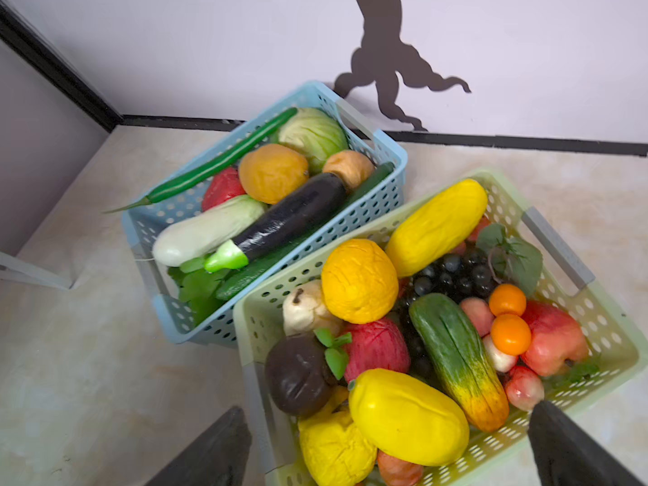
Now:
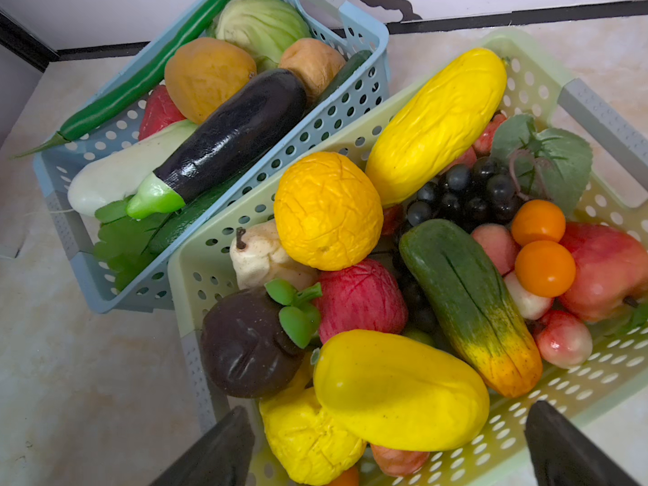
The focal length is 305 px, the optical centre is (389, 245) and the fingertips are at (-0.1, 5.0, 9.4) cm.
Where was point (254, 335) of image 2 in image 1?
[308, 367]
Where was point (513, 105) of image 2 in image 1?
[493, 212]
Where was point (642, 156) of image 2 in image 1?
[572, 264]
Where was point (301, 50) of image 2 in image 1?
[344, 159]
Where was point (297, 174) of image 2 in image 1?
[344, 255]
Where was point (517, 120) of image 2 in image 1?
[494, 226]
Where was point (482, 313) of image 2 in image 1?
[466, 364]
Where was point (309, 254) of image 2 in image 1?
[346, 311]
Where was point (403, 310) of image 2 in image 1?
[408, 357]
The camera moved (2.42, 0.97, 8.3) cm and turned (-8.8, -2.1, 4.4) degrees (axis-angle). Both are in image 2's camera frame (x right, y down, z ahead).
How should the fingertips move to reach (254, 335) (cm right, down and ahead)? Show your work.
Same point in image 1: (308, 367)
Lens distortion: small
With the camera's turn undone = (308, 367) rotated by (8.8, 2.1, -4.4) degrees = (331, 320)
Disparity in x = 331 − 254 = 77 px
Pixels from centre = 331 − 389 = -58 px
Depth = (focal length × move right − pixels from centre × move ahead) ÷ disparity = (305 × 2.42 − (-58) × 8.3) ÷ 77 = (738.1 − (-481.4)) ÷ 77 = 1219.5 ÷ 77 = 15.8 cm
Right of the camera ≈ -7.0 cm
Down from the camera ≈ 4.4 cm
From the fingertips = (right, down, depth) − fingertips = (-7.0, 4.4, 15.8) − (-0.1, 5.0, 9.4) = (-6.9, -0.6, 6.4) cm
Would the fingertips close on that exact spot? no
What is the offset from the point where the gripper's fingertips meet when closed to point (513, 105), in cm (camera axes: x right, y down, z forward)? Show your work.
Same point in image 1: (493, 212)
Lens distortion: small, but non-square pixels can throw off triangulation
Depth by eye ≈ 24.0 cm
Right of the camera ≈ 9.8 cm
Down from the camera ≈ -10.4 cm
From the fingertips = (right, down, depth) − fingertips = (9.8, -10.4, 24.0) − (-0.1, 5.0, 9.4) = (9.9, -15.4, 14.6) cm
Would the fingertips close on that exact spot? no
